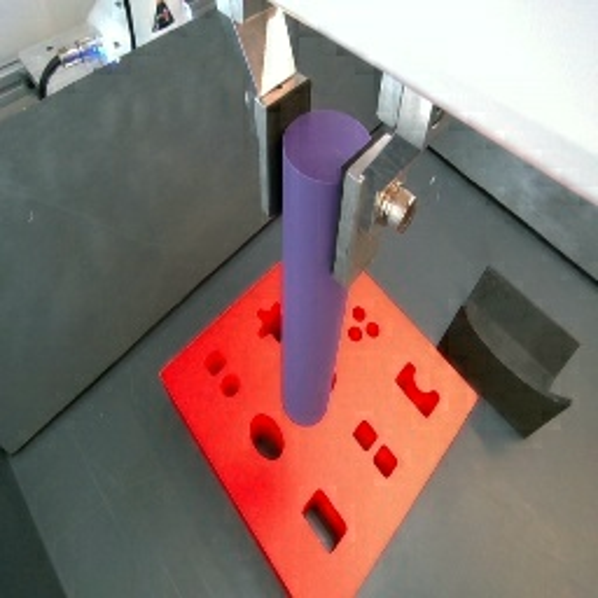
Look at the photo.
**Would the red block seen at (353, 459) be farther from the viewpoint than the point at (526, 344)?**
No.

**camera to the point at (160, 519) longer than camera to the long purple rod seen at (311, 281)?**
Yes.

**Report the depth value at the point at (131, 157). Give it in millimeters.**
398

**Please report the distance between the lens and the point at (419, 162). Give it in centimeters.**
58.5

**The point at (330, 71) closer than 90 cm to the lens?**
Yes.

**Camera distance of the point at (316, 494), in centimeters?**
33.0

